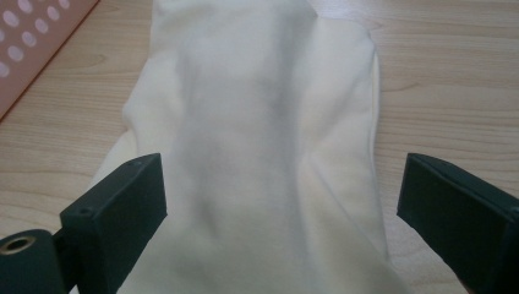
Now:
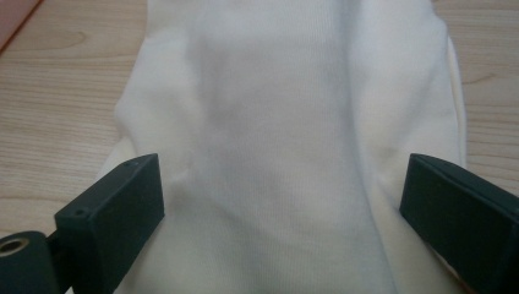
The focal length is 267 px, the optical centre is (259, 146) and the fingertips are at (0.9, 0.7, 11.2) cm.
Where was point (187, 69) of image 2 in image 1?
[176, 80]
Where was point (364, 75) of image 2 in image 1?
[306, 83]
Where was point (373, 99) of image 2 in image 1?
[311, 100]
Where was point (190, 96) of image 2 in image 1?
[176, 99]
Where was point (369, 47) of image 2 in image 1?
[313, 62]
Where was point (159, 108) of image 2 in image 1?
[155, 108]
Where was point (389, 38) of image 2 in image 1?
[332, 56]
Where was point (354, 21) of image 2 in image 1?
[305, 43]
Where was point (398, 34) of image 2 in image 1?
[339, 53]
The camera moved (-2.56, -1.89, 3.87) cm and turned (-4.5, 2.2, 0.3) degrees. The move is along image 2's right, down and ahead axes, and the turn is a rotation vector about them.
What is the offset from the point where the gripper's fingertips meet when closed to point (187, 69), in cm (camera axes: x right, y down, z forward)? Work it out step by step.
Same point in image 1: (176, 80)
Lens distortion: small
Corrected for the turn = (176, 80) rotated by (4.5, -2.2, -0.3) degrees = (162, 57)
Parallax in x = 162 − 187 = -25 px
Pixels from centre = 162 − 259 = -97 px
Depth = (focal length × move right − pixels from centre × move ahead) / parallax = (267 × (-2.56) − (-97) × 3.87) / (-25) = (-683.52 − (-375.39)) / (-25) = -308.13 / (-25) = 12.3 cm
Right of the camera = (x − centre x) × depth / focal length = (187 − 259) × 12.3 / 267 = -3.3 cm
Down from the camera = (y − centre y) × depth / focal length = (69 − 146) × 12.3 / 267 = -3.5 cm
Offset = (right, down, depth) − fingertips = (-3.3, -3.5, 12.3) − (0.9, 0.7, 11.2) = (-4.2, -4.2, 1.1) cm
Would the fingertips close on that exact spot? no
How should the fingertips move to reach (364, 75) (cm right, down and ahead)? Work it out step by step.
Same point in image 1: (306, 83)
Lens distortion: small
Corrected for the turn = (306, 83) rotated by (4.5, -2.2, -0.3) degrees = (296, 61)
Parallax in x = 296 − 364 = -68 px
Pixels from centre = 296 − 259 = 37 px
Depth = (focal length × move right − pixels from centre × move ahead) / parallax = (267 × (-2.56) − 37 × 3.87) / (-68) = (-683.52 − 143.19) / (-68) = -826.71 / (-68) = 12.2 cm
Right of the camera = (x − centre x) × depth / focal length = (364 − 259) × 12.2 / 267 = 4.8 cm
Down from the camera = (y − centre y) × depth / focal length = (75 − 146) × 12.2 / 267 = -3.2 cm
Offset = (right, down, depth) − fingertips = (4.8, -3.2, 12.2) − (0.9, 0.7, 11.2) = (3.9, -3.9, 1.0) cm
Would the fingertips close on that exact spot? no
